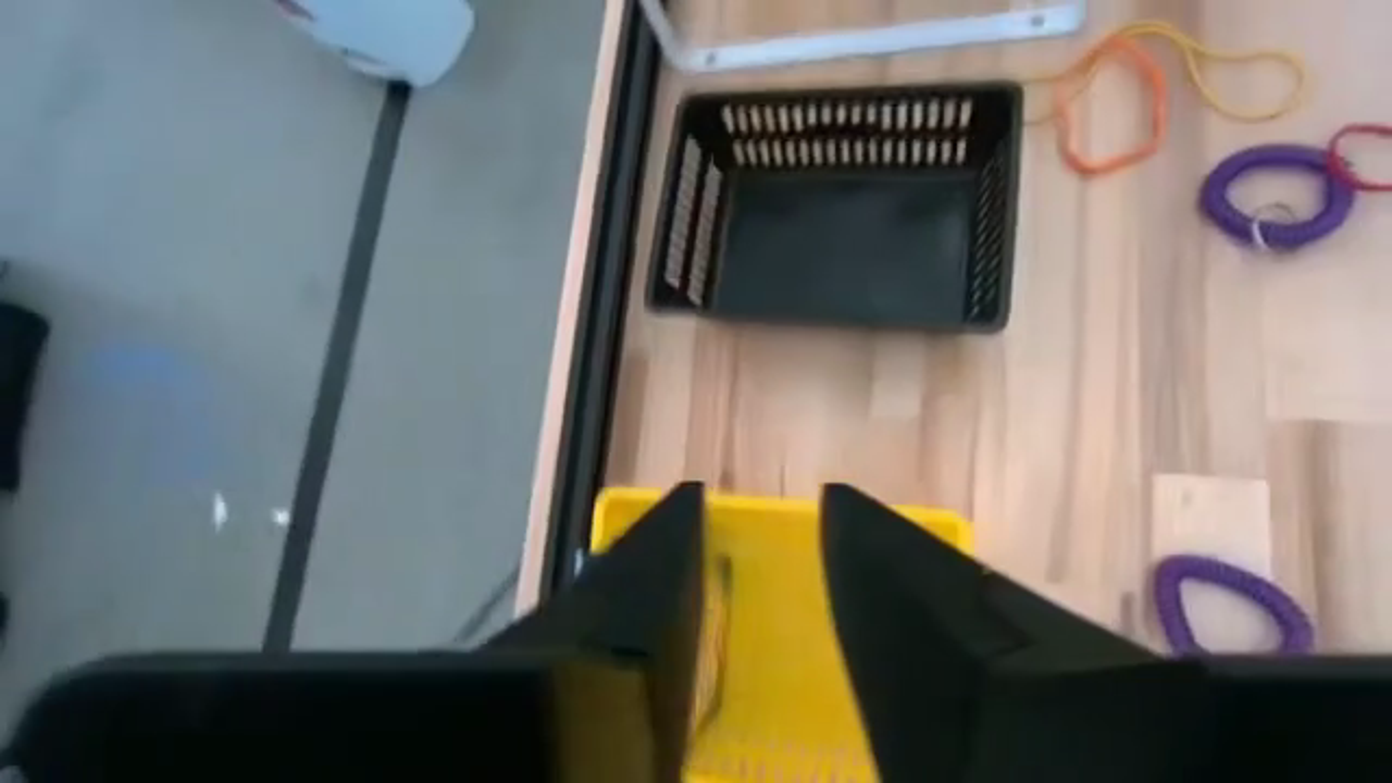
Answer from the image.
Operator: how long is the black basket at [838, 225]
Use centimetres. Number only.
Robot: 15.6
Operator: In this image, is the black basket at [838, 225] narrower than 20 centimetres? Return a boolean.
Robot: true
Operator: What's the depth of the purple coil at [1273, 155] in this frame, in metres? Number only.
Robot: 0.306
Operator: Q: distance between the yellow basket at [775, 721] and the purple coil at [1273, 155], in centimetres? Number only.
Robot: 33.3
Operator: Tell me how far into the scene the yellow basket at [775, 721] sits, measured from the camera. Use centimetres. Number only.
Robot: 31.6
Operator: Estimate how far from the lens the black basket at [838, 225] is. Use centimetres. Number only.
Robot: 36.2
